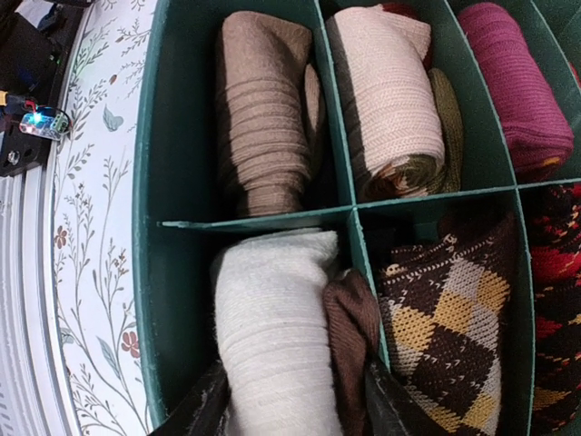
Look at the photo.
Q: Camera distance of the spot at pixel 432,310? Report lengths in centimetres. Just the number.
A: 8.4
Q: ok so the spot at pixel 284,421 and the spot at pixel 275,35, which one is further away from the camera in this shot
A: spot at pixel 275,35
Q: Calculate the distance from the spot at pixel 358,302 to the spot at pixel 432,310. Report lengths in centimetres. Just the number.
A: 2.5
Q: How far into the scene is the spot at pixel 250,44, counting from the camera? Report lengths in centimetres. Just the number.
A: 11.7
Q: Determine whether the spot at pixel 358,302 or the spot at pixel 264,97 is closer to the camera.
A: spot at pixel 358,302
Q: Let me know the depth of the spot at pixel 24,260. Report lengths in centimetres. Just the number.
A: 17.7
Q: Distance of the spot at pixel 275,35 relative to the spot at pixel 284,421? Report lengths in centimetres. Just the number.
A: 14.3
